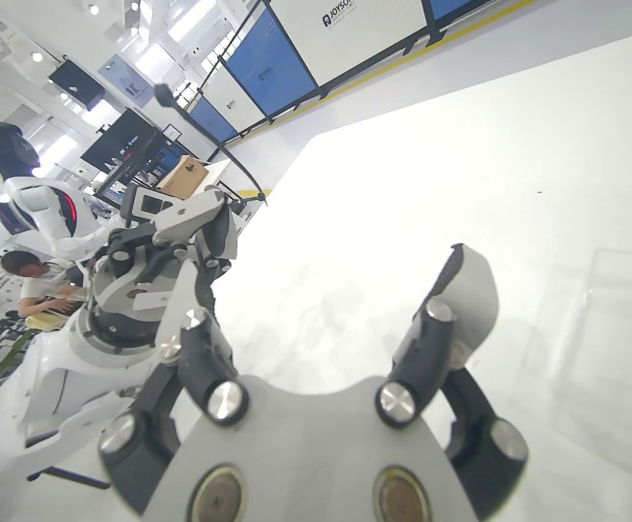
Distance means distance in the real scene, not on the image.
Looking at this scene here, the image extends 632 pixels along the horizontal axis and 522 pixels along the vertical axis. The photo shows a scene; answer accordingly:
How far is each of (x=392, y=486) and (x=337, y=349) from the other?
0.235 m

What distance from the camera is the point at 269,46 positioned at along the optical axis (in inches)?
103.89

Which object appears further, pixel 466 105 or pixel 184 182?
pixel 184 182

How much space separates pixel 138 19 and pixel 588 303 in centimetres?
634.4

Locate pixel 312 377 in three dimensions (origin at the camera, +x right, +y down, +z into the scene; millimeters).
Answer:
(-22, 160, 266)

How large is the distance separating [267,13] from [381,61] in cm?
131.0

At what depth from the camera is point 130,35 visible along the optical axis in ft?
12.198

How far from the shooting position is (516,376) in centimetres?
16.7

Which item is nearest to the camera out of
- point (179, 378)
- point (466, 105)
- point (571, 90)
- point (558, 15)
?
point (179, 378)

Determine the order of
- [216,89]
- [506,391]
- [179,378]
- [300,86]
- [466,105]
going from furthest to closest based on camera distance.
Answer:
[216,89], [300,86], [466,105], [506,391], [179,378]

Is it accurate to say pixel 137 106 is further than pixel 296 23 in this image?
Yes

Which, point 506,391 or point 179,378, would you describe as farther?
point 506,391

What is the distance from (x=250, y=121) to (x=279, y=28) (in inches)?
72.60

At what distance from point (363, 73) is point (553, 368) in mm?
3071

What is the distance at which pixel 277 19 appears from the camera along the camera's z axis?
2332 millimetres

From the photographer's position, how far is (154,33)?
12.557 ft

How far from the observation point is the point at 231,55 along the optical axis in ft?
9.797

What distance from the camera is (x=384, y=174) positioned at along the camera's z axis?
0.381m

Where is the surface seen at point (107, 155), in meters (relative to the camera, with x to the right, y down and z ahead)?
(-2.888, -1.157, 2.840)

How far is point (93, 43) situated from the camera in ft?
10.773

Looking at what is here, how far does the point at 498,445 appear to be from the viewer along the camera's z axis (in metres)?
0.061

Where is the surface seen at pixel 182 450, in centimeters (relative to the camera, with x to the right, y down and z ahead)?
(-3.4, 4.7, 5.1)

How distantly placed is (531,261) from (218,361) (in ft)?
0.835
